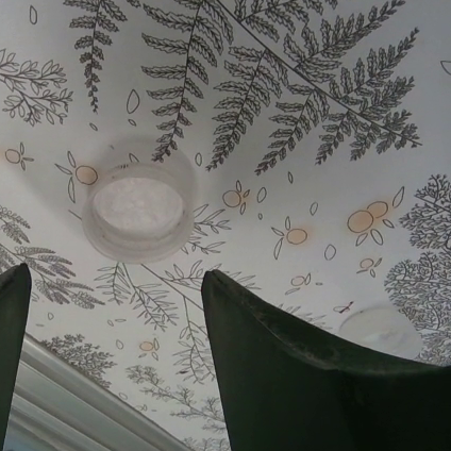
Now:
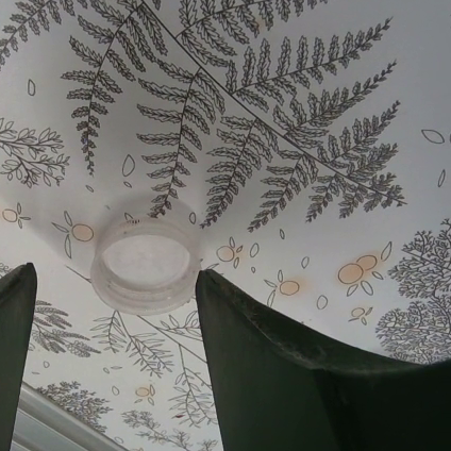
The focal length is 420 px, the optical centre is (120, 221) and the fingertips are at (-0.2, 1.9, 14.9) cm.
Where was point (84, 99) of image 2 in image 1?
[87, 28]
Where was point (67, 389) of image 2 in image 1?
[71, 343]
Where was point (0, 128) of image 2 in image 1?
[2, 60]
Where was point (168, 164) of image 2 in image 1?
[174, 100]
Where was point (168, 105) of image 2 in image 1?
[174, 35]
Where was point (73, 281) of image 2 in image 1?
[77, 227]
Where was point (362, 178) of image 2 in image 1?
[375, 115]
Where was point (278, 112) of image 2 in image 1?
[288, 41]
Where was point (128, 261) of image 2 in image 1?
[122, 210]
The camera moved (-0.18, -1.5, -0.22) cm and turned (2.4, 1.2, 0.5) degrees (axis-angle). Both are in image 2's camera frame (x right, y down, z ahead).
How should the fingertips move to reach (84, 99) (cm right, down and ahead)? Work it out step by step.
Match in image 1: (87, 28)
Lens distortion: small
Without the rotation = (87, 28) rotated by (-2.4, -1.2, -0.5) degrees = (77, 49)
Shift in y = 49 - 99 = -50 px
Pixels from centre = 49 - 221 = -172 px
Depth = (focal length * move down - pixels from centre * move ahead) / shift = (420 * (-1.5) - (-172) * (-0.22)) / (-50) = (-630 - 37.84) / (-50) = -667.84 / (-50) = 13.4 cm
Right of the camera = (x - centre x) * depth / focal length = (84 - 120) * 13.4 / 420 = -1.1 cm
Down from the camera = (y - centre y) * depth / focal length = (99 - 221) * 13.4 / 420 = -3.9 cm
From the fingertips = (right, down, depth) - fingertips = (-1.1, -3.9, 13.4) - (-0.2, 1.9, 14.9) = (-0.9, -5.8, -1.5) cm
Is that point where the fingertips would close? no
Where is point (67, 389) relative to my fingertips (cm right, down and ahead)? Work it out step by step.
Match in image 1: (71, 343)
Lens distortion: small
Without the rotation = (71, 343) rotated by (-2.4, -1.2, -0.5) degrees = (63, 363)
Shift in y = 363 - 389 = -26 px
Pixels from centre = 363 - 221 = 142 px
Depth = (focal length * move down - pixels from centre * move ahead) / shift = (420 * (-1.5) - 142 * (-0.22)) / (-26) = (-630 - (-31.24)) / (-26) = -598.76 / (-26) = 23.0 cm
Right of the camera = (x - centre x) * depth / focal length = (67 - 120) * 23.0 / 420 = -2.9 cm
Down from the camera = (y - centre y) * depth / focal length = (389 - 221) * 23.0 / 420 = 9.2 cm
From the fingertips = (right, down, depth) - fingertips = (-2.9, 9.2, 23.0) - (-0.2, 1.9, 14.9) = (-2.7, 7.3, 8.1) cm
Is that point where the fingertips would close? no
